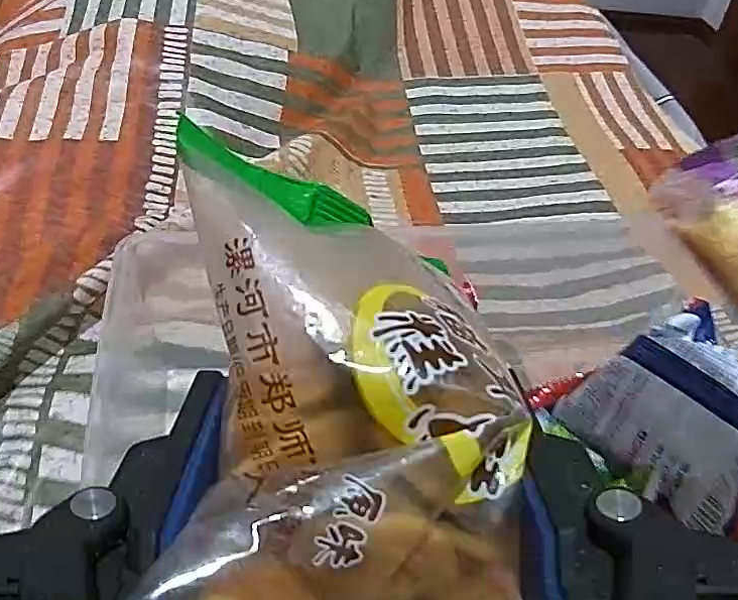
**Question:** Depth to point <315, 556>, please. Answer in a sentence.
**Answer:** Point <315, 556> sits about 0.079 meters away.

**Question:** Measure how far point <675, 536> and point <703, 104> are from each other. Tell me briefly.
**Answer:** Looks like 2.010 meters.

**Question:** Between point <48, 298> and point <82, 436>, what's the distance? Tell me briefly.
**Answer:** Around 0.061 meters.

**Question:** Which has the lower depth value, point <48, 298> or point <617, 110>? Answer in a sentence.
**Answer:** Point <48, 298> is closest.

